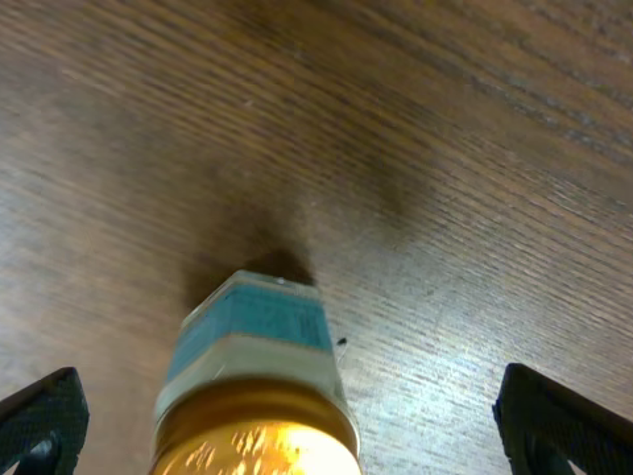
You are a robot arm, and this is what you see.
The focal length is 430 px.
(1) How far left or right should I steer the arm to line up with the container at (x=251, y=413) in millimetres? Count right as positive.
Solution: -6
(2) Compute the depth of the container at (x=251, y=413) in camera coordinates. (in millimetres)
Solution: 73
